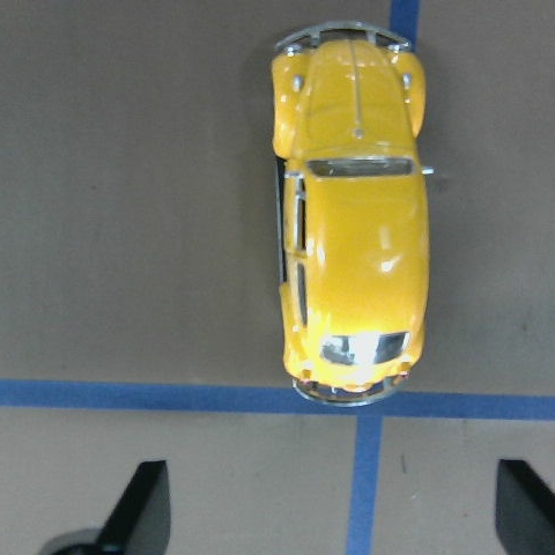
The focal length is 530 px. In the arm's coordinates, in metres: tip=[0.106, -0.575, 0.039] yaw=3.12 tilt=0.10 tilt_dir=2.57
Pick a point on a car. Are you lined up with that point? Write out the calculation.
Car: pixel (349, 78)
Going straight down, the gripper lands at: (315, 408)
Error right in the picture ≈ 0.006 m
Error up in the picture ≈ 0.116 m
Picture right, in the arm's axes = (cos(yaw), sin(yaw)) = (cos(3.12), sin(3.12)) = (-1.000, 0.022)
Picture up, in the arm's axes = (-sin(yaw), cos(yaw)) = (-0.022, -1.000)
Move = error right * picture right + error up * picture up = 0.006 * (-1.000, 0.022) + 0.116 * (-0.022, -1.000) = (-0.009, -0.116) m
New position = tip + move = (0.106, -0.575) + (-0.009, -0.116) = (0.097, -0.691) m
Distance to move = sqrt((-0.009)^2 + (-0.116)^2) = 0.116 m
Lined up (within 0.02 m)? 0.116 >= 0.02, so no
